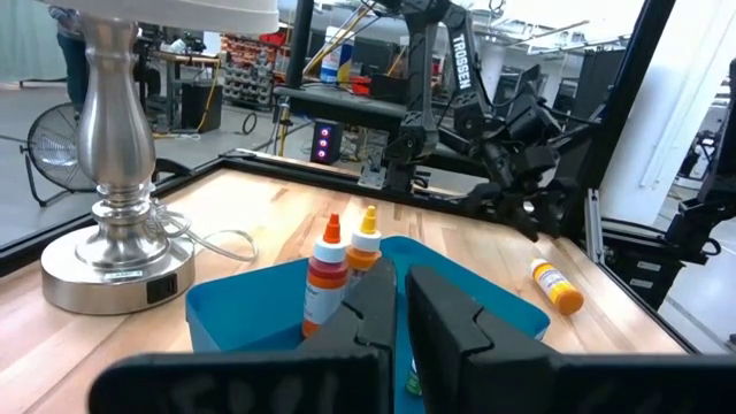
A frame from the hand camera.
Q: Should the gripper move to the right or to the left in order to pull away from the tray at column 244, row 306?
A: right
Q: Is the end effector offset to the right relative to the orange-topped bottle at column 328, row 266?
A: Yep.
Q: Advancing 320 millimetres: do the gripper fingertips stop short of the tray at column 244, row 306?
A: Nope.
